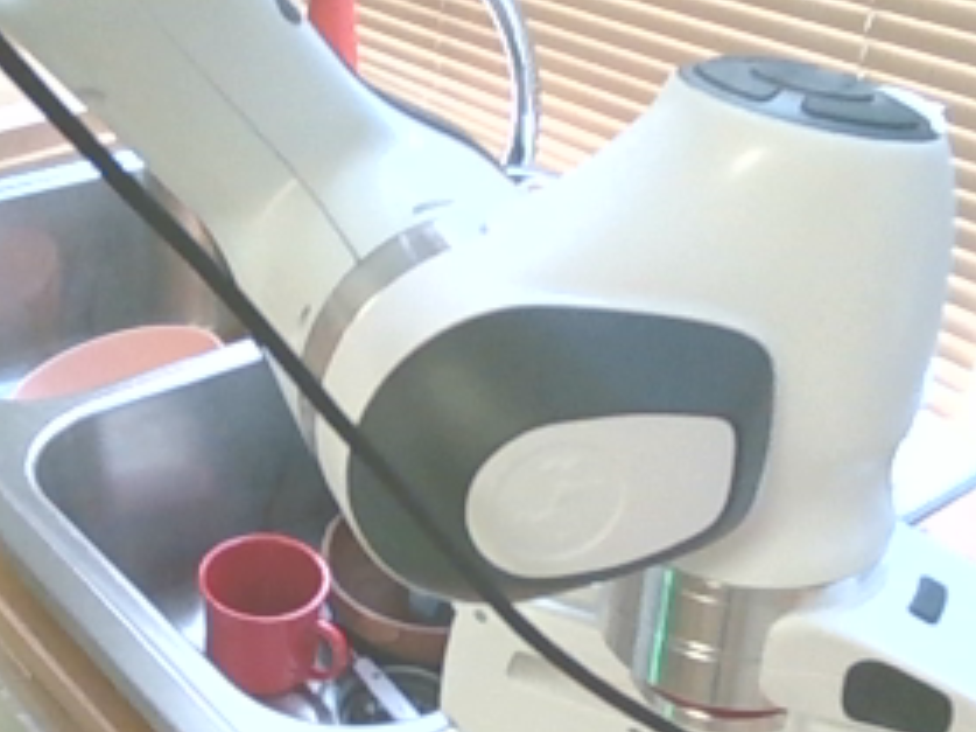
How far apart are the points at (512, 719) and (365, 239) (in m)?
0.202
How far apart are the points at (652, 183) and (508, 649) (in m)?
0.195
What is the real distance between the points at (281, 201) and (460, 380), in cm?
11.7
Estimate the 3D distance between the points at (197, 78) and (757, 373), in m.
0.170
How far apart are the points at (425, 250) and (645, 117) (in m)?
0.065
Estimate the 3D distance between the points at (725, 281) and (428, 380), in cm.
7.8
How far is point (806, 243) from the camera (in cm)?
33.5
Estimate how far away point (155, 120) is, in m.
0.382
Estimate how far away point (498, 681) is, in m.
0.496
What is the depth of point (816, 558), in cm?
38.7
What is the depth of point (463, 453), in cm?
32.4
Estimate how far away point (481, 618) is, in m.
0.484
